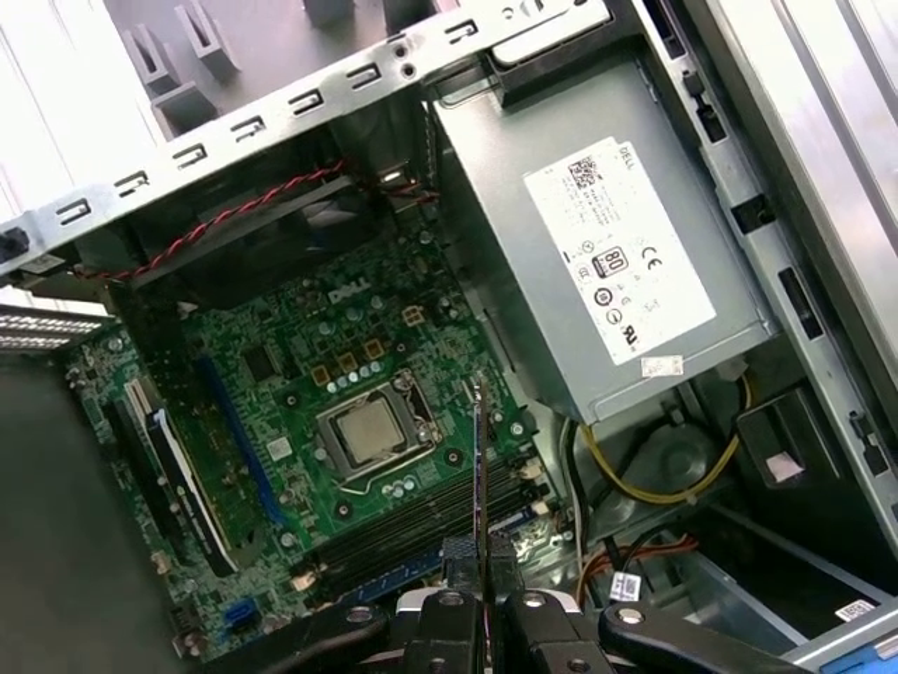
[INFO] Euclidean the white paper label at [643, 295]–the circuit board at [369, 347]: 18.2 cm
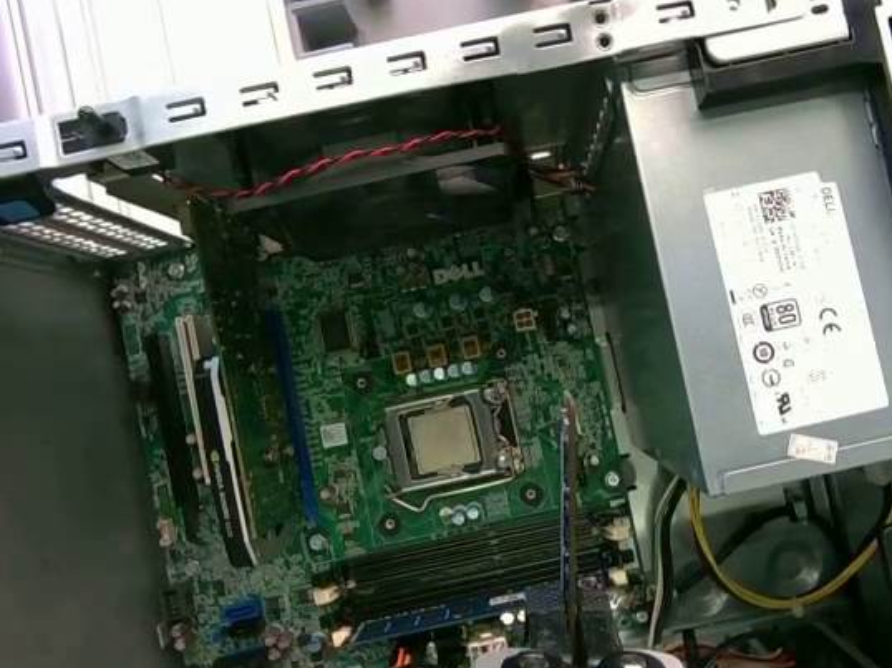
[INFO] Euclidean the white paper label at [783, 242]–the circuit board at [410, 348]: 20.1 cm
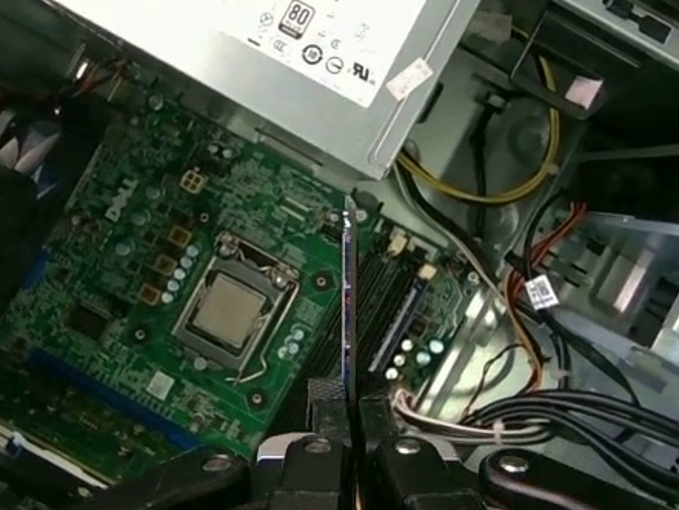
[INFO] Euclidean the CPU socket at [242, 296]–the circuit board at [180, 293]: 3.5 cm
